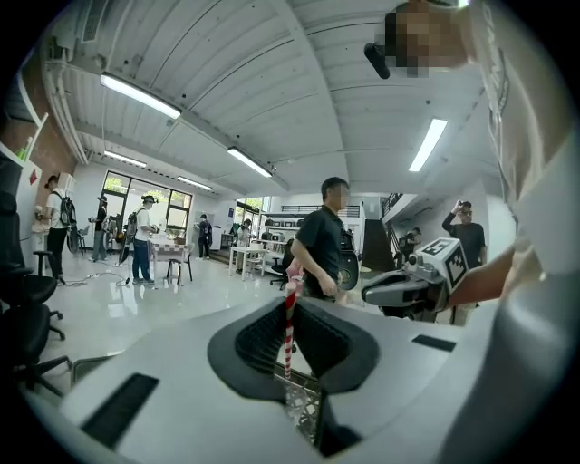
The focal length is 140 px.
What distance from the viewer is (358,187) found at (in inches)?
140.25

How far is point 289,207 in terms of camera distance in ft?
19.77

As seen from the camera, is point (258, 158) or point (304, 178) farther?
point (304, 178)

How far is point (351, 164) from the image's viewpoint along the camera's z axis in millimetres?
2772

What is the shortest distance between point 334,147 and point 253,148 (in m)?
1.64

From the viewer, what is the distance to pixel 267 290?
277.3 cm

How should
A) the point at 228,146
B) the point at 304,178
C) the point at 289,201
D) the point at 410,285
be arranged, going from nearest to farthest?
the point at 410,285, the point at 228,146, the point at 304,178, the point at 289,201

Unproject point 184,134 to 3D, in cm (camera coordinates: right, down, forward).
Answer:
(-208.7, -192.8, 196.4)

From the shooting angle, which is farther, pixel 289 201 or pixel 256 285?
pixel 289 201

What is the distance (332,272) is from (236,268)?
354.6 centimetres

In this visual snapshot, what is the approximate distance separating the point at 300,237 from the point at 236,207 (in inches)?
206.82

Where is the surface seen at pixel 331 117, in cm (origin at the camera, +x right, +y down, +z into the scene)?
(53.5, -148.6, 143.0)

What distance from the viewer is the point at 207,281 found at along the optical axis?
273.0 centimetres

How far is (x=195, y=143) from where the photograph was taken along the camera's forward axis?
2290mm

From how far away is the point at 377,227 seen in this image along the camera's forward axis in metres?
7.16

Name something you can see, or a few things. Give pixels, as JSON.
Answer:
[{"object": "red-and-white straw", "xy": [290, 329]}]

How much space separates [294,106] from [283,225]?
295.1 centimetres

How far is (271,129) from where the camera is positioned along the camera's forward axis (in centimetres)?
199.6
